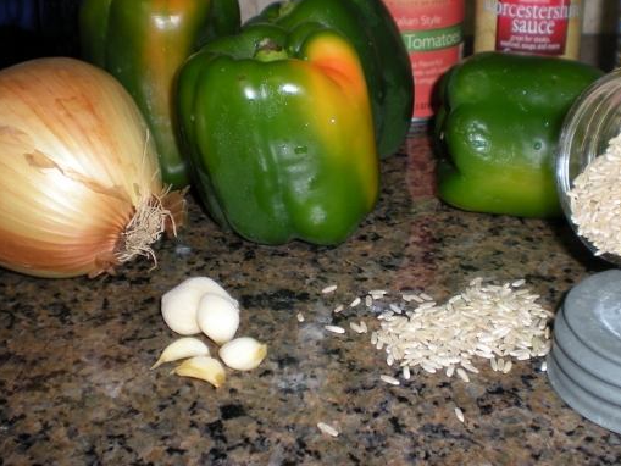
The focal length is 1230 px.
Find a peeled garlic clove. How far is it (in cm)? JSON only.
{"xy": [188, 304], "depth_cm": 55.5}
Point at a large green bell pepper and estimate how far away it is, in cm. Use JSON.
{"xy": [155, 44], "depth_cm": 62.7}
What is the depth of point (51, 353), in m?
0.541
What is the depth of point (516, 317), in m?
0.555
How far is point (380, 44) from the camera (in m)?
0.669
